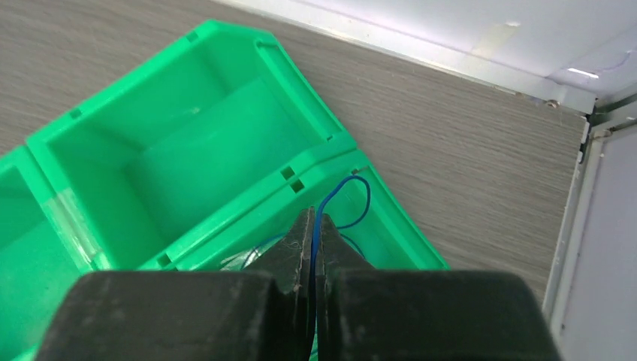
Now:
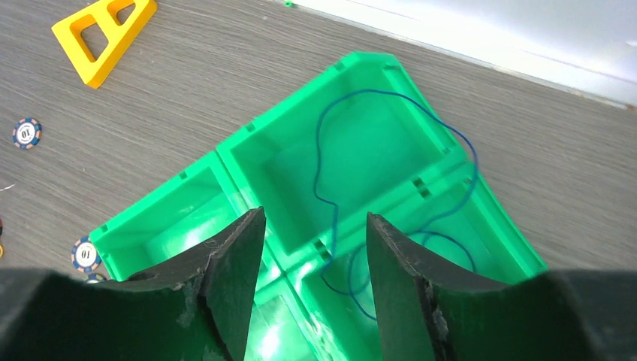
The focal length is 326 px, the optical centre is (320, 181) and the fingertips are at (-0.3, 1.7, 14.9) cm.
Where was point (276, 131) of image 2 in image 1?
[118, 121]
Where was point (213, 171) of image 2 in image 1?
[21, 171]
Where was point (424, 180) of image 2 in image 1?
[295, 169]
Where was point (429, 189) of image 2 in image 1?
[301, 180]
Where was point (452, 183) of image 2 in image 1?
[331, 172]
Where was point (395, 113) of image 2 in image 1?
[279, 101]
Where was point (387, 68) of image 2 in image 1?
[260, 46]
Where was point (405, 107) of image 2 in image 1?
[283, 90]
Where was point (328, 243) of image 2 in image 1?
[176, 256]
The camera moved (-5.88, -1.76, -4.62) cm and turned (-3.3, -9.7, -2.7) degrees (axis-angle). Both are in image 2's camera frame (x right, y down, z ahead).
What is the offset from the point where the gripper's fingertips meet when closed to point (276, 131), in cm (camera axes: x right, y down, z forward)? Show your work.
Same point in image 1: (118, 121)
Lens distortion: small
Corrected for the turn = (118, 121) rotated by (3.3, 9.7, 2.7) degrees = (189, 100)
Disparity in x = 189 − 276 = -87 px
Pixels from centre = 189 − 320 = -131 px
Depth = (focal length × move right − pixels from centre × move ahead) / disparity = (326 × (-5.88) − (-131) × (-4.62)) / (-87) = (-1916.88 − 605.22) / (-87) = -2522.1 / (-87) = 29.0 cm
Right of the camera = (x − centre x) × depth / focal length = (276 − 320) × 29.0 / 326 = -3.9 cm
Down from the camera = (y − centre y) × depth / focal length = (131 − 181) × 29.0 / 326 = -4.4 cm
From the fingertips = (right, down, depth) − fingertips = (-3.9, -4.4, 29.0) − (-0.3, 1.7, 14.9) = (-3.6, -6.1, 14.1) cm
Between the fingers? no
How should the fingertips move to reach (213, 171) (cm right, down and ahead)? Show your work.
Same point in image 1: (21, 171)
Lens distortion: small
Corrected for the turn = (21, 171) rotated by (3.3, 9.7, 2.7) degrees = (110, 143)
Disparity in x = 110 − 213 = -103 px
Pixels from centre = 110 − 320 = -210 px
Depth = (focal length × move right − pixels from centre × move ahead) / disparity = (326 × (-5.88) − (-210) × (-4.62)) / (-103) = (-1916.88 − 970.2) / (-103) = -2887.08 / (-103) = 28.0 cm
Right of the camera = (x − centre x) × depth / focal length = (213 − 320) × 28.0 / 326 = -9.2 cm
Down from the camera = (y − centre y) × depth / focal length = (171 − 181) × 28.0 / 326 = -0.9 cm
From the fingertips = (right, down, depth) − fingertips = (-9.2, -0.9, 28.0) − (-0.3, 1.7, 14.9) = (-8.9, -2.6, 13.1) cm
Between the fingers? no
